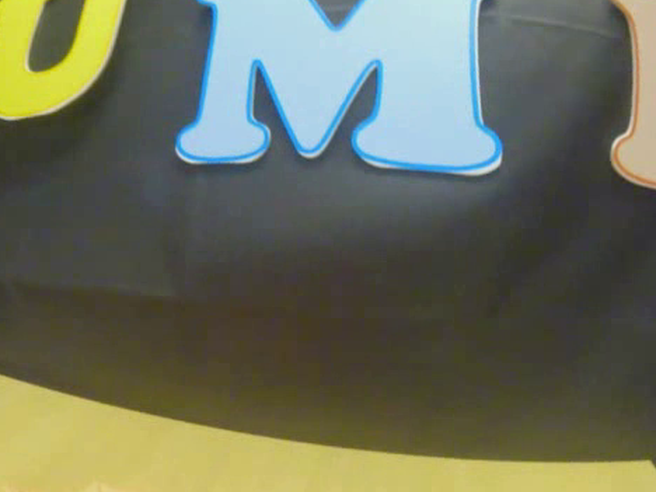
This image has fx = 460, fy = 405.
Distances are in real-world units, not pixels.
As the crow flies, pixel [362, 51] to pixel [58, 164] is 0.412m.
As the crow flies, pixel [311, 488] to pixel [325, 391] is 0.128m.
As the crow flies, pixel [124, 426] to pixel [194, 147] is 0.395m.
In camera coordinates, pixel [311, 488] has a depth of 0.402m.
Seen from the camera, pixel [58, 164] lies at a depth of 0.516m.
